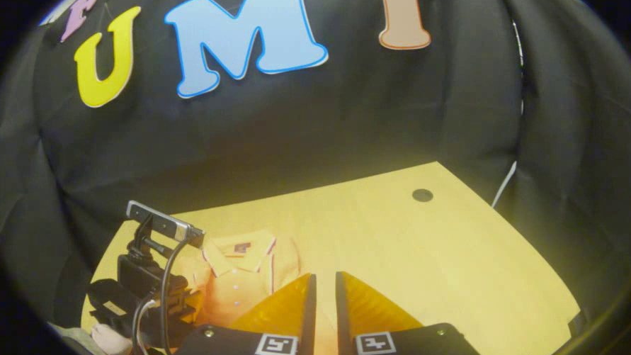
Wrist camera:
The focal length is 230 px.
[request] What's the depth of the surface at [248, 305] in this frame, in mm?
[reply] 331 millimetres
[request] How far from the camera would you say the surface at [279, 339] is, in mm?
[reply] 65 millimetres
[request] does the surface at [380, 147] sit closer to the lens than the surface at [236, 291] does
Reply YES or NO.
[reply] NO
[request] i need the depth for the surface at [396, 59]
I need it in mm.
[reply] 445 millimetres
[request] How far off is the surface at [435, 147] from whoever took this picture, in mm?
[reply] 604 millimetres
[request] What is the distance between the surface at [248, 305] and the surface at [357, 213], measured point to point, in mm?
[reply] 332 millimetres
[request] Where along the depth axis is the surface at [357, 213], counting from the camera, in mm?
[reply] 521 millimetres
